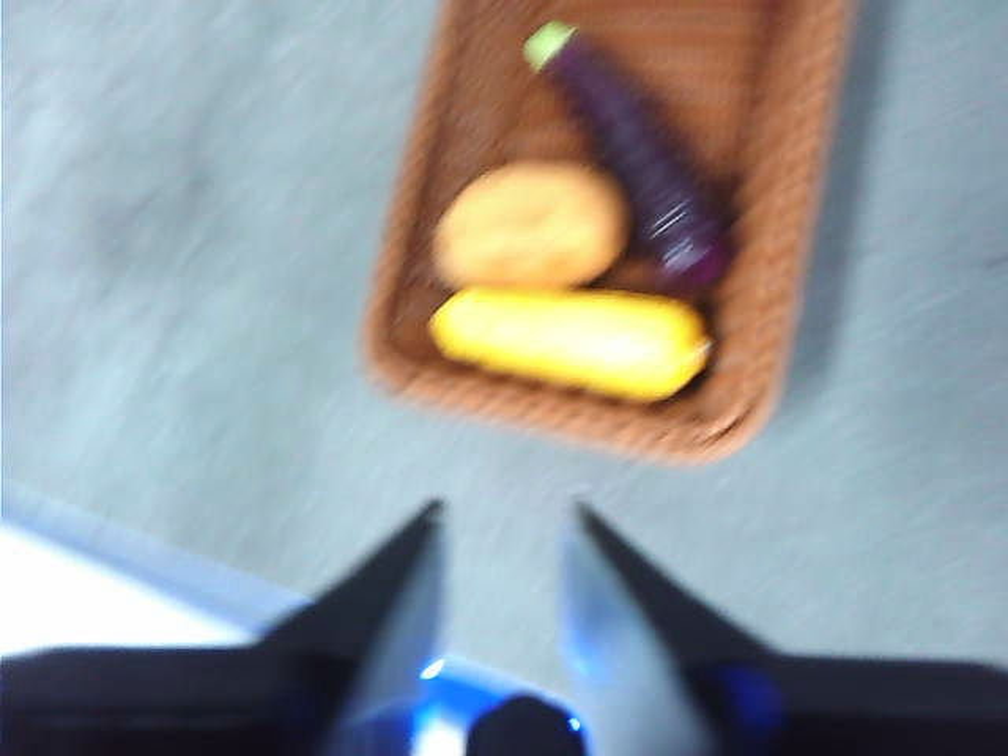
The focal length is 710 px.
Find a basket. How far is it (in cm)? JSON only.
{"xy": [630, 426], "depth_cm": 29.6}
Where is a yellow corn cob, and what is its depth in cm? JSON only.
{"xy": [570, 340], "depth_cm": 32.2}
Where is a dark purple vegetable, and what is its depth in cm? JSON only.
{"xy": [644, 158], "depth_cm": 32.6}
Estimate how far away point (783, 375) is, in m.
0.34
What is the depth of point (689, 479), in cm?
34.6
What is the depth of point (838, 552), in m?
0.32
